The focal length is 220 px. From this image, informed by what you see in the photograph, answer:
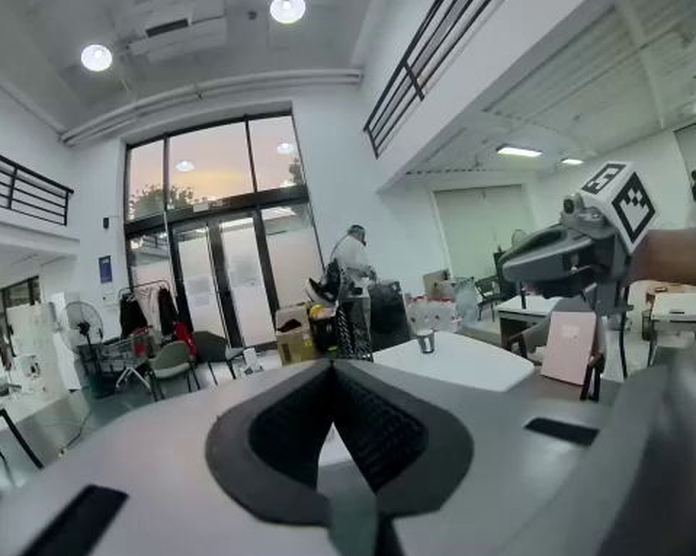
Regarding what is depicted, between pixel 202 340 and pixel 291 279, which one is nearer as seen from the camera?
pixel 202 340

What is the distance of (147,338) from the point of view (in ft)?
8.249

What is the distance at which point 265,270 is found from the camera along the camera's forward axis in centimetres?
362.1

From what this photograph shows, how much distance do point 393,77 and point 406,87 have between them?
317 mm

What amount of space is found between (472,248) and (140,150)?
291.36 inches

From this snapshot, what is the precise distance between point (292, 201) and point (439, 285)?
3107 millimetres

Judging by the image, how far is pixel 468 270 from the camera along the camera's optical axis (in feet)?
14.432

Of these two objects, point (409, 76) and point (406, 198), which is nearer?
point (409, 76)

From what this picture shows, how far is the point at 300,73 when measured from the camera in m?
2.980

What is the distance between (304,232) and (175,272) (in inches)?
95.97

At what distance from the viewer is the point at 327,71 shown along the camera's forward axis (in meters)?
3.099

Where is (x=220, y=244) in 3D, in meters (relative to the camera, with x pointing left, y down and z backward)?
(2.221, -0.549, -3.411)

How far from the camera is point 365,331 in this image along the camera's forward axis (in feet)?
3.099

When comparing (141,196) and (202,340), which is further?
(141,196)

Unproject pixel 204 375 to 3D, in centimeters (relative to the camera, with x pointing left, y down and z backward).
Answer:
(217.6, 157.1, -289.0)

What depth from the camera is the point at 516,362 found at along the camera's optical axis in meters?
0.676

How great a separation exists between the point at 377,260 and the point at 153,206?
431.8 centimetres

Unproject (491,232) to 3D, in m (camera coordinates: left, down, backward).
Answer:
(-3.365, -0.972, -4.600)

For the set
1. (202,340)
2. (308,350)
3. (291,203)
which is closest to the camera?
(202,340)

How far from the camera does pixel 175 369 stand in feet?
6.336

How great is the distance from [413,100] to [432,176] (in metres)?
1.936

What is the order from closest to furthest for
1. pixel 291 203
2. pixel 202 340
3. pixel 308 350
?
1. pixel 202 340
2. pixel 308 350
3. pixel 291 203

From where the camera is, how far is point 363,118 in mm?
3747
